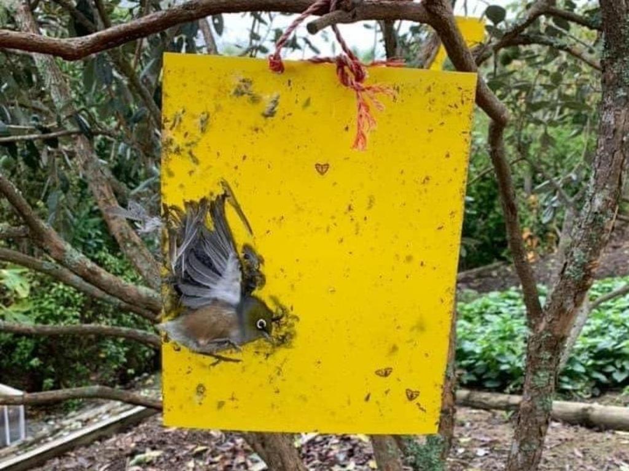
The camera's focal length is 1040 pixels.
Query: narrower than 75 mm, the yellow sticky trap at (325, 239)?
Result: no
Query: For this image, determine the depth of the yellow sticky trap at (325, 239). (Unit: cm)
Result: 65.9 cm
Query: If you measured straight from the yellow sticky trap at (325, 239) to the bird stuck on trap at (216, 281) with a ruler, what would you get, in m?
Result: 0.073 m
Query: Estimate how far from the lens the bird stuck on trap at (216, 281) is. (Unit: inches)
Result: 25.7 in
